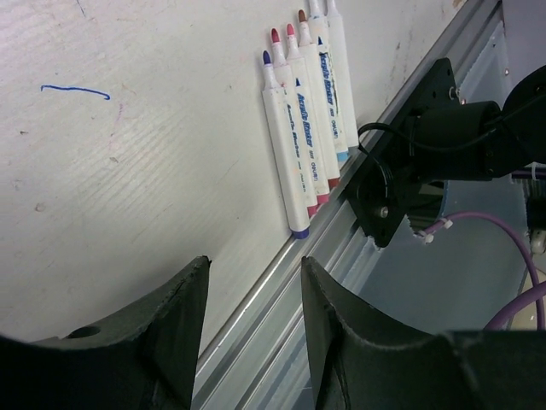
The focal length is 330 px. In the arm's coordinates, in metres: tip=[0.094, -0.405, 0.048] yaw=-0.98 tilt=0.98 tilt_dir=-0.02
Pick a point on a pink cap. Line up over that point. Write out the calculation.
Pink cap: pixel (321, 198)
Spot straight below the gripper: (212, 247)
Error right in the image: about 0.080 m
Error up in the image: about 0.024 m
Image right, in the arm's axes = (cos(yaw), sin(yaw)) = (cos(-0.98), sin(-0.98)) = (0.557, -0.830)
Image up, in the arm's axes = (-sin(yaw), cos(yaw)) = (0.830, 0.557)
Move = error right * image right + error up * image up = 0.080 * (0.557, -0.830) + 0.024 * (0.830, 0.557) = (0.064, -0.053) m
New position = tip + move = (0.094, -0.405) + (0.064, -0.053) = (0.158, -0.458) m
Distance to move = sqrt(0.064^2 + (-0.053)^2) = 0.083 m
Lined up already (within 0.02 m)? 0.083 >= 0.02, so no
